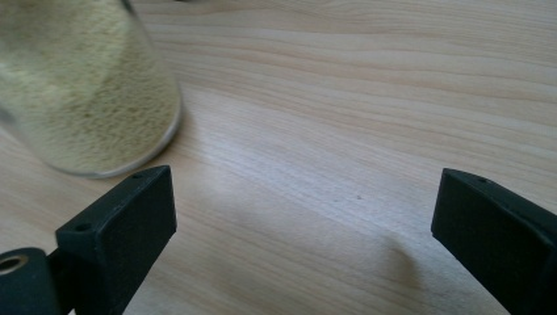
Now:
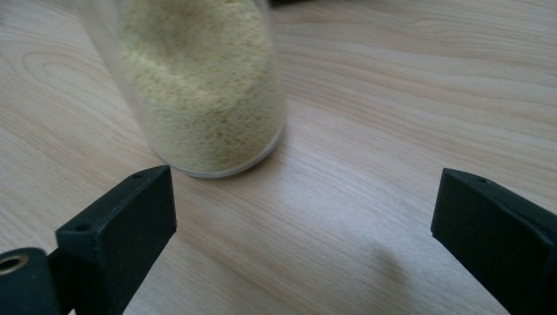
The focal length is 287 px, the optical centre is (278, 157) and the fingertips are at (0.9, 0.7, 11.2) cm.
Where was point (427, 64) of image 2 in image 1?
[335, 43]
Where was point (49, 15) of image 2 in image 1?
out of view
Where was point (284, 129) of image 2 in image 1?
[183, 120]
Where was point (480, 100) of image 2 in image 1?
[385, 73]
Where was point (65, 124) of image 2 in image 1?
out of view
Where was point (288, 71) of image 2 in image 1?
[196, 62]
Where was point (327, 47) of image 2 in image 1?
[237, 35]
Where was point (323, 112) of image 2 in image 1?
[228, 99]
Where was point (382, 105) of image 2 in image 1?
[288, 87]
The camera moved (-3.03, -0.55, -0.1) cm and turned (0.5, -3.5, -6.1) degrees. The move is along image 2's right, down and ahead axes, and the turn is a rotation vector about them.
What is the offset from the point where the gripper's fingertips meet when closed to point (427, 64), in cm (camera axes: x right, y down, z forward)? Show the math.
Same point in image 1: (335, 43)
Lens distortion: small
Corrected for the turn = (335, 43) rotated by (-0.5, 3.5, 6.1) degrees = (365, 52)
Shift in x = 365 - 427 = -62 px
Pixels from centre = 365 - 278 = 87 px
Depth = (focal length * move right - pixels from centre * move ahead) / shift = (287 * (-3.03) - 87 * (-0.1)) / (-62) = (-869.61 - (-8.7)) / (-62) = -860.91 / (-62) = 13.9 cm
Right of the camera = (x - centre x) * depth / focal length = (427 - 278) * 13.9 / 287 = 7.2 cm
Down from the camera = (y - centre y) * depth / focal length = (64 - 157) * 13.9 / 287 = -4.5 cm
Offset = (right, down, depth) - fingertips = (7.2, -4.5, 13.9) - (0.9, 0.7, 11.2) = (6.3, -5.2, 2.7) cm
Between the fingers? no
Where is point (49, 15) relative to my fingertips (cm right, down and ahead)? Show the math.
Same point in image 1: out of view, so can't triangulate
Depth: about 18.3 cm
Right of the camera: about -14.8 cm
Down from the camera: about -9.2 cm
Offset = (right, down, depth) - fingertips = (-14.8, -9.2, 18.3) - (0.9, 0.7, 11.2) = (-15.7, -9.9, 7.1) cm
Between the fingers? no
